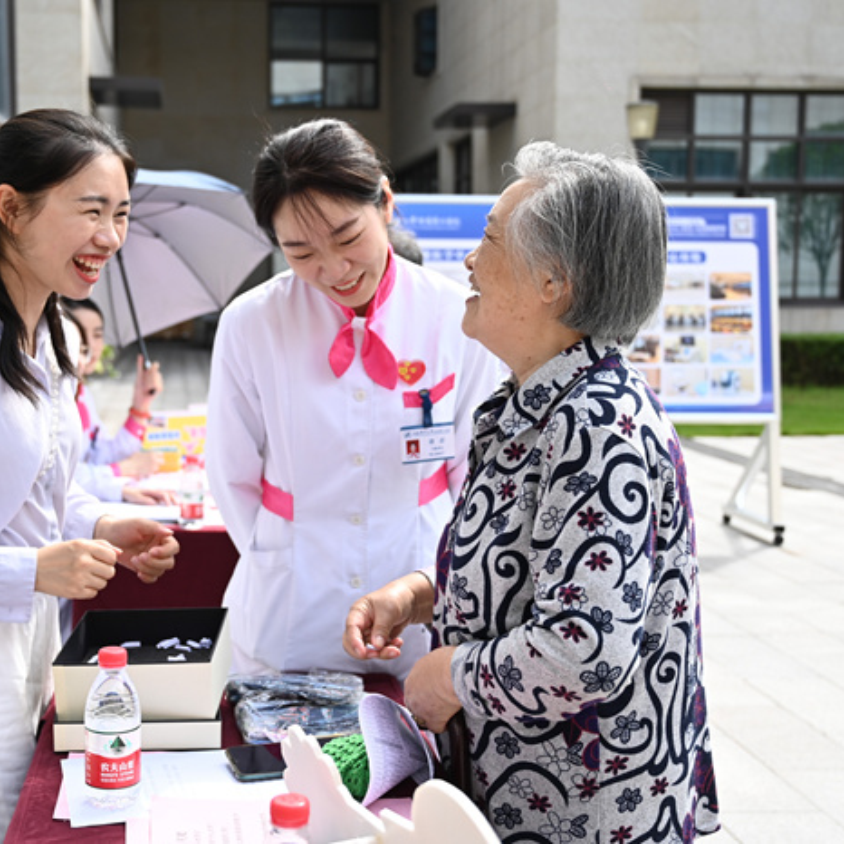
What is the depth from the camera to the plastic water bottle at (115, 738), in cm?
147.6
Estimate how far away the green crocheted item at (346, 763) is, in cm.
150.3
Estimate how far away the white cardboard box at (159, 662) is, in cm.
166.1
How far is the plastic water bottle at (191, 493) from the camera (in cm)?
370.5
